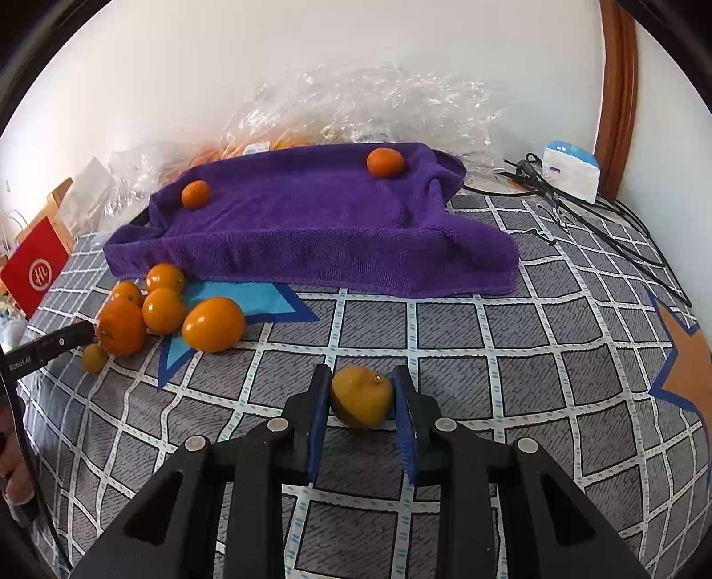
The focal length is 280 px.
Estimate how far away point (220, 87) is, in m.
0.348
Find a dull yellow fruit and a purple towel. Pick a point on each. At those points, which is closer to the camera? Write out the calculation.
Dull yellow fruit: at (362, 394), depth ≈ 9.3 cm
Purple towel: at (302, 214), depth ≈ 23.7 cm
Comparison: 9.3 < 23.7
Answer: dull yellow fruit
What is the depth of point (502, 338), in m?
0.138
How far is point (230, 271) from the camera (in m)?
0.179
